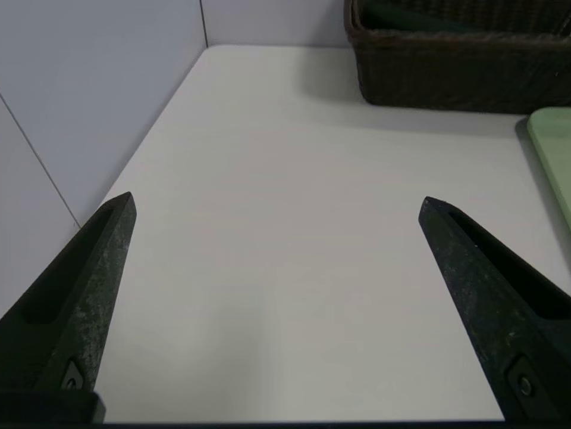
deeper object, pixel (375,108) vs pixel (78,366): pixel (375,108)
pixel (132,264) / pixel (249,248) distance: 10.2cm
farther object (pixel (4,122) | pixel (249,248)): pixel (249,248)
